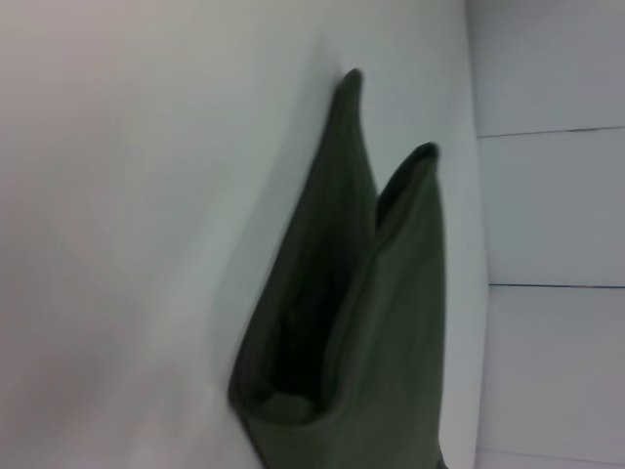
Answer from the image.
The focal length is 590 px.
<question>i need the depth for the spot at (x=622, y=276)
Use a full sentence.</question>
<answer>The spot at (x=622, y=276) appears at a camera distance of 43.1 inches.</answer>
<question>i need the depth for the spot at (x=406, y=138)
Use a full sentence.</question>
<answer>The spot at (x=406, y=138) appears at a camera distance of 19.6 inches.</answer>
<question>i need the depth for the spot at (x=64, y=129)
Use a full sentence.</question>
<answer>The spot at (x=64, y=129) appears at a camera distance of 5.6 inches.</answer>
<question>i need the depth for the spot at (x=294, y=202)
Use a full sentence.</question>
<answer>The spot at (x=294, y=202) appears at a camera distance of 10.6 inches.</answer>
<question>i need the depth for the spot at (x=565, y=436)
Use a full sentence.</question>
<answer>The spot at (x=565, y=436) appears at a camera distance of 37.5 inches.</answer>
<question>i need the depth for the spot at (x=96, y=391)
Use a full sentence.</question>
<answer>The spot at (x=96, y=391) appears at a camera distance of 6.0 inches.</answer>
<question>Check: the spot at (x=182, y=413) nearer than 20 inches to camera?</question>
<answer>yes</answer>
